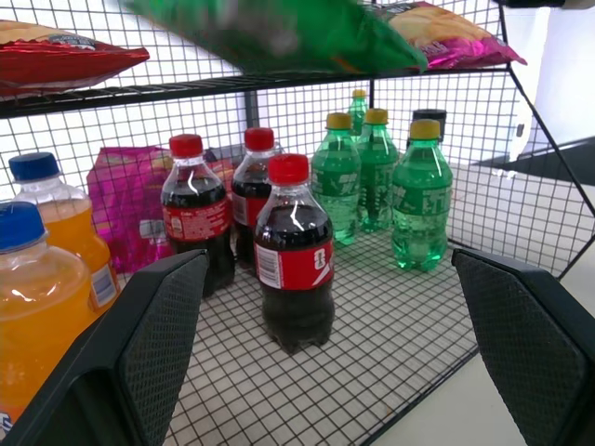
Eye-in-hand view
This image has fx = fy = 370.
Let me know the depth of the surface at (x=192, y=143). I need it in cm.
32 centimeters.

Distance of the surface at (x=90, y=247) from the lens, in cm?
30 centimeters.

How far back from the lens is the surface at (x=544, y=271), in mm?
77 millimeters.

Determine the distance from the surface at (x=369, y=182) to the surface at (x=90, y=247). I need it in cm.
31 centimeters.

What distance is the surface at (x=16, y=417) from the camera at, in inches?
8 inches.

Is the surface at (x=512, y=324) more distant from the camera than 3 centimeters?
Yep.

